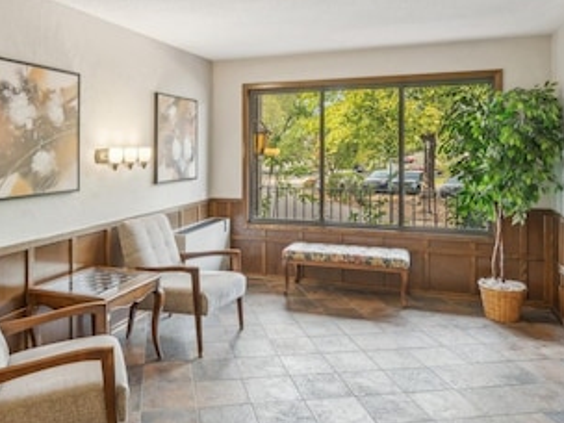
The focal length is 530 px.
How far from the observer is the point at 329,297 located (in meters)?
5.46

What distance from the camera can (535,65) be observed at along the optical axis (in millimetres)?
5188

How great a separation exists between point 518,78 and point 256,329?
3.39 meters

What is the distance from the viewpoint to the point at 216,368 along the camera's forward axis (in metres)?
3.72

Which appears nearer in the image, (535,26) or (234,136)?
(535,26)

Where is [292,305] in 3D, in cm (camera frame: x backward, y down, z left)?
(-517, 84, -6)

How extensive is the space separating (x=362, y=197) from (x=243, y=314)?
6.58ft

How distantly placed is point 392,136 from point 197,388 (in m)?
3.52

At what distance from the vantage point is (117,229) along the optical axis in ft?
13.5

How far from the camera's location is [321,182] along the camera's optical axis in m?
6.12

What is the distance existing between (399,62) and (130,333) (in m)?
3.72

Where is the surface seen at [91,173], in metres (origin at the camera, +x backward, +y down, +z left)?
(-3.90, -0.29, 1.46)

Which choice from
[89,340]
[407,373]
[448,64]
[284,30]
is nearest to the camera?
[89,340]

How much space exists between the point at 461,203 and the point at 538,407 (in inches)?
80.6

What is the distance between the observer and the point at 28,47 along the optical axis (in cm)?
315

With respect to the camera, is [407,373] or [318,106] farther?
[318,106]

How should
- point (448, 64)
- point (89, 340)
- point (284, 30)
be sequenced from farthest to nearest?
point (448, 64)
point (284, 30)
point (89, 340)

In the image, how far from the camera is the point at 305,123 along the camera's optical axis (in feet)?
20.0

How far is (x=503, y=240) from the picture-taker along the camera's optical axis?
5428 mm

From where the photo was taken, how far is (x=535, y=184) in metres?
4.72

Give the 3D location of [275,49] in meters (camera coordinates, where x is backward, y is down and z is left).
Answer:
(-5.41, -1.71, 0.08)

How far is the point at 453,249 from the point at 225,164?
257 centimetres

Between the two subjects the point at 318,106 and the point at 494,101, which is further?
the point at 318,106
